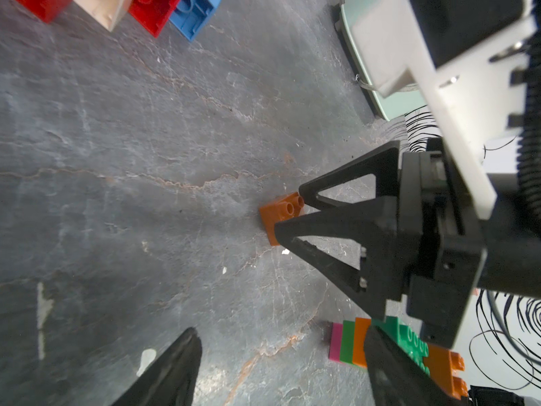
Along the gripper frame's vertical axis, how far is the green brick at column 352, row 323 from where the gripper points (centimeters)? Down by 9.0cm
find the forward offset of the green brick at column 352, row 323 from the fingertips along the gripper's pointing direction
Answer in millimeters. 73mm
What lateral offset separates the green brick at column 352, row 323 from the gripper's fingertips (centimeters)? Right by 6.3cm
